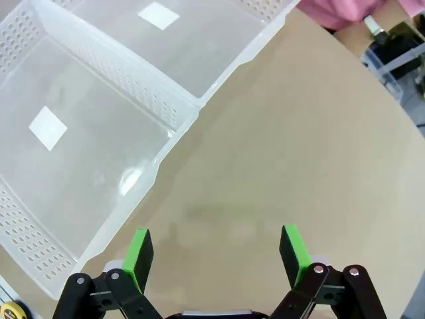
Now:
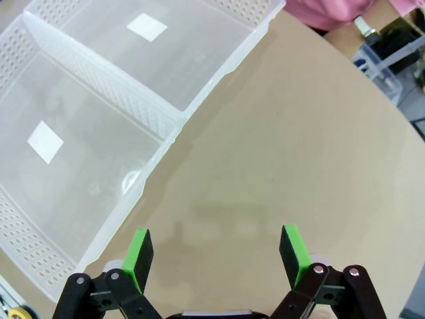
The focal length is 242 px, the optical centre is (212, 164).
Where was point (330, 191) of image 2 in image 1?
[339, 189]
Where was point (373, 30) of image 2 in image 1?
[382, 30]
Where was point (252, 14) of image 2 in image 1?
[265, 9]
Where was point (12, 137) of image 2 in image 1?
[12, 123]
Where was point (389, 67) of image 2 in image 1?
[391, 72]
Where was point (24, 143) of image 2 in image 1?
[26, 129]
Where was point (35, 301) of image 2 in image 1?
[28, 296]
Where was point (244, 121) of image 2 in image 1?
[256, 114]
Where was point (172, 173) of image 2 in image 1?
[182, 165]
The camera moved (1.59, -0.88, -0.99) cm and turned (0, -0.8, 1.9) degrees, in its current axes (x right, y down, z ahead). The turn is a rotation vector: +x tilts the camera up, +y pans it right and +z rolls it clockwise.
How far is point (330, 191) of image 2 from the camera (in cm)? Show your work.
In image 1: (339, 189)
Lens distortion: too large to triangulate
Estimated depth ≈ 29.7 cm
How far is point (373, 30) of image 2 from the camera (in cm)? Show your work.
In image 1: (382, 30)
Lens distortion: too large to triangulate
Estimated depth ≈ 35.6 cm
